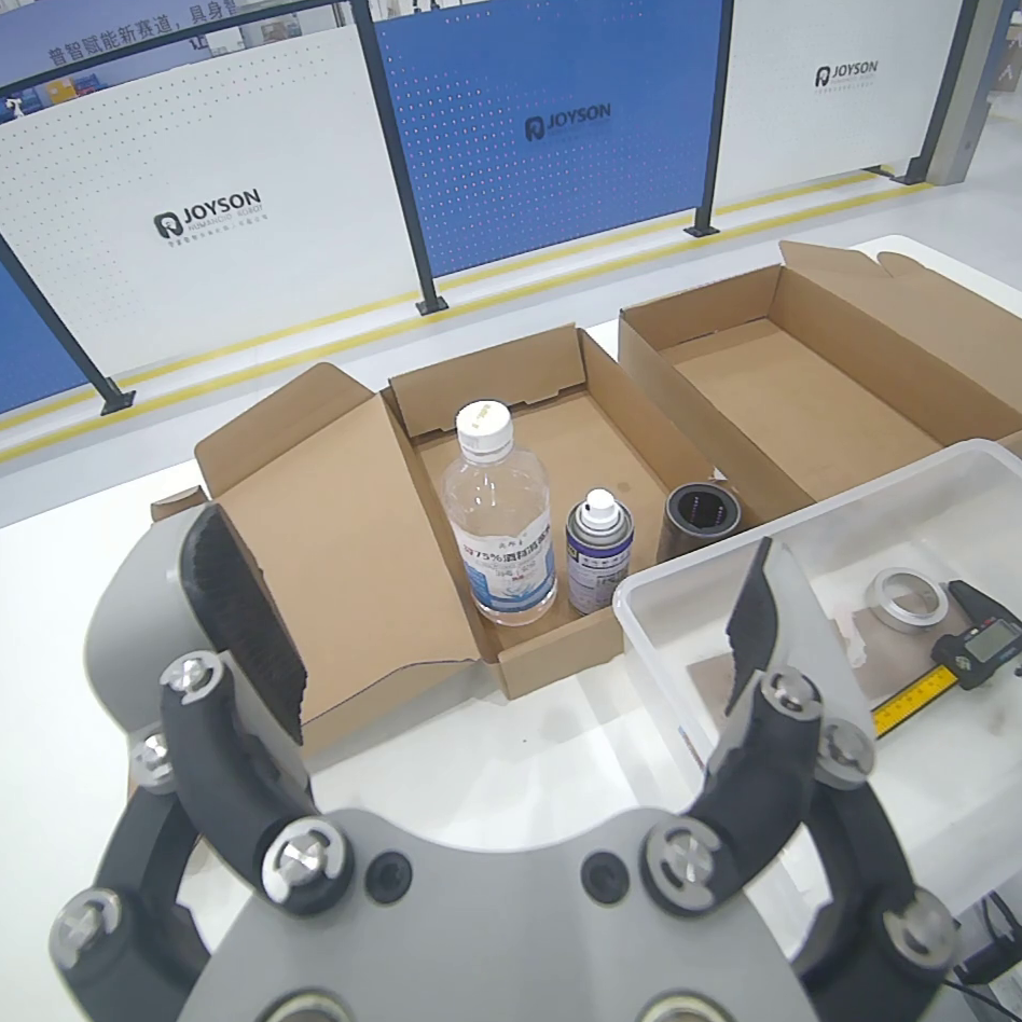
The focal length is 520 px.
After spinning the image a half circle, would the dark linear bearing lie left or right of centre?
left

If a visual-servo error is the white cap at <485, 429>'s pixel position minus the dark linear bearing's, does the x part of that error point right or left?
left

